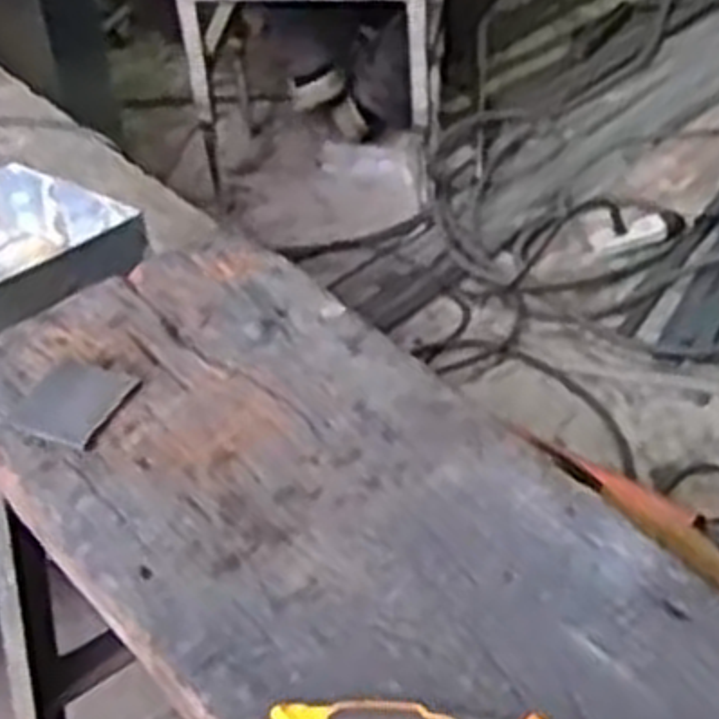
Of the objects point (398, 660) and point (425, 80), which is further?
point (425, 80)

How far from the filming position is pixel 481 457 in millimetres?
776

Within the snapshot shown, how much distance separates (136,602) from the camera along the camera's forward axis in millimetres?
714

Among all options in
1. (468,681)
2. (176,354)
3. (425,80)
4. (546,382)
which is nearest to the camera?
(468,681)

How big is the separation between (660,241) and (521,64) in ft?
2.019

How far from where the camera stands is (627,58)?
8.200 ft

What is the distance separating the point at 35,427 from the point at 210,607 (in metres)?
0.188

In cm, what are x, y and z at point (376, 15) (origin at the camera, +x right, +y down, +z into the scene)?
(2.6, -54.8, 223.5)

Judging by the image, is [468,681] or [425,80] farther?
[425,80]

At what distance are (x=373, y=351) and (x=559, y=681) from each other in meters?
0.281

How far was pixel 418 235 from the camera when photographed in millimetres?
2092

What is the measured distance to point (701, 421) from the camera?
1.776 metres

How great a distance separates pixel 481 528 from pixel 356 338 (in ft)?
0.616

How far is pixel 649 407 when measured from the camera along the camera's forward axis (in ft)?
5.913

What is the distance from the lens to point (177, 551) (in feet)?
2.392

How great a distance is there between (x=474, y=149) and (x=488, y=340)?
1.528 ft

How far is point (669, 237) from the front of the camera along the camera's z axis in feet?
6.765

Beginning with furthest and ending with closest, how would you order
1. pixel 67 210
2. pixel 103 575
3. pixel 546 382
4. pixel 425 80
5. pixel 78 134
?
pixel 425 80 → pixel 546 382 → pixel 78 134 → pixel 67 210 → pixel 103 575

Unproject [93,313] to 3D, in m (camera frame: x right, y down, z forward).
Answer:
(-0.178, -0.030, 0.909)

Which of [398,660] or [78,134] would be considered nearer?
[398,660]

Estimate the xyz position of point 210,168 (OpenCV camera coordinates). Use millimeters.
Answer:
(-247, -312, 2270)

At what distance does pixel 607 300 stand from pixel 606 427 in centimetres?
26.4

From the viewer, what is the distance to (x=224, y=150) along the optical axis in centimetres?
232.8
